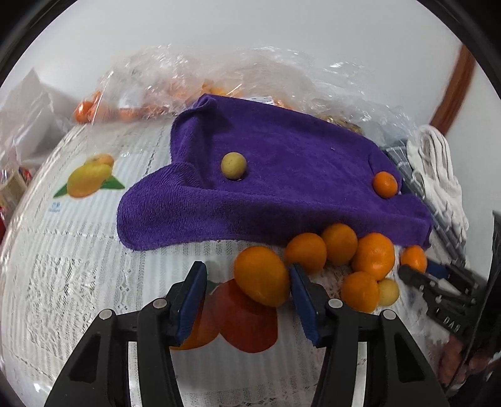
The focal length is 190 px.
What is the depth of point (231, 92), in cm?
25.0
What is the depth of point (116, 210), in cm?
13.3
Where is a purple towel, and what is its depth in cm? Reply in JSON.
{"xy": [310, 172], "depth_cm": 21.8}
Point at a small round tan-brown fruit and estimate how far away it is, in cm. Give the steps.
Location: (234, 164)
Opposite edges: (220, 166), (246, 166)
Span in pixels = 246 − 220 = 26 px
Physical span ≈ 2.3 cm
Depth = focal length × physical span / span in pixels = 190 × 2.3 / 26 = 16.8 cm
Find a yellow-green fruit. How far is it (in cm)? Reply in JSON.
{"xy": [87, 178], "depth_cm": 14.2}
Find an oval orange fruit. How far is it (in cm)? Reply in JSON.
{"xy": [374, 255], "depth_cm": 12.7}
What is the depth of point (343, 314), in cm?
6.5
